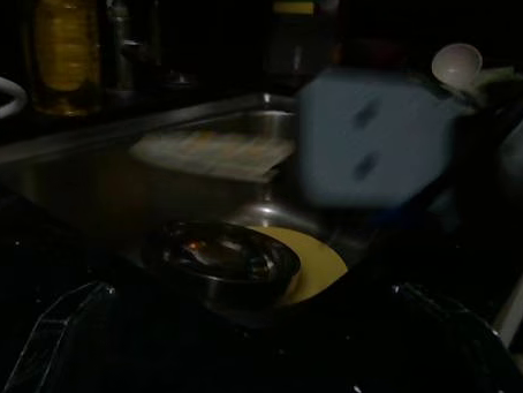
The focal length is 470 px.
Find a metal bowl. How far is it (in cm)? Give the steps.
Position in the image: (233, 265)
Edge pixels: (149, 235), (287, 290)
Size in the image = sqrt((287 - 149)^2 + (290 - 235)^2) = 149 px
Real size ≈ 16.5 cm
Distance from the camera = focal length * real size / size in the image = 470 * 16.5 / 149 = 52.0 cm
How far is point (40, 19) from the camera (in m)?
0.521
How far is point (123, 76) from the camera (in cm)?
62.9
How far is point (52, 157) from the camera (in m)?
0.527
